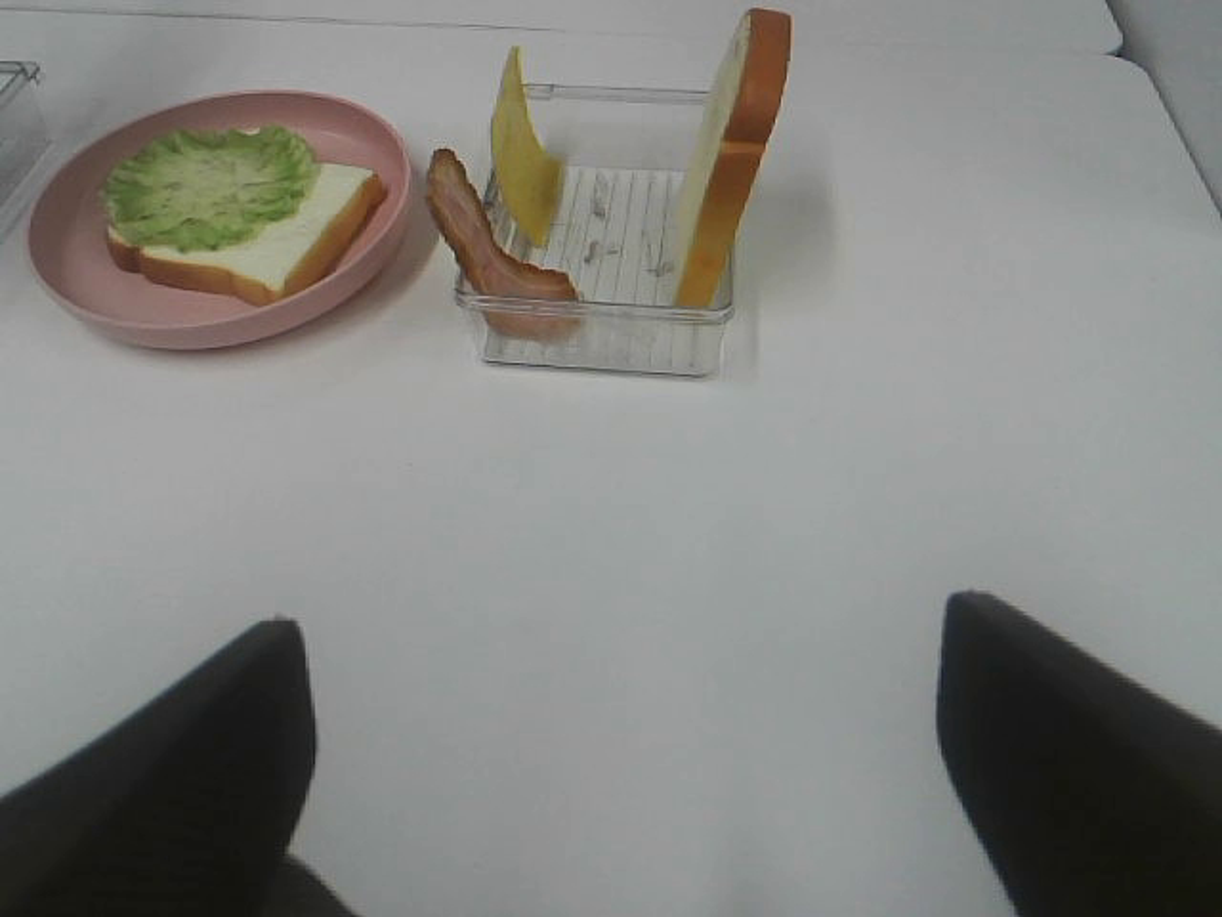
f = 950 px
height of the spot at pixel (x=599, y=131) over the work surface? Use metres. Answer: 0.023 m
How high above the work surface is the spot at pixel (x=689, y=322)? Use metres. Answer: 0.041 m
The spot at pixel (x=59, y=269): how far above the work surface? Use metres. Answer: 0.016 m
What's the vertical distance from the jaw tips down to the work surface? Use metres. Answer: 0.242 m
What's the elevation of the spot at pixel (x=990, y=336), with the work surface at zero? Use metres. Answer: 0.000 m
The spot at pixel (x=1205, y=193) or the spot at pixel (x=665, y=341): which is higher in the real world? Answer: the spot at pixel (x=665, y=341)
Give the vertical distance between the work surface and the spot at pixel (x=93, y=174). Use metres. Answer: 0.021 m
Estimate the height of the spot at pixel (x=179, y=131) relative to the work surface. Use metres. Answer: 0.025 m
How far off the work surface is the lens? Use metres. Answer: 0.354 m
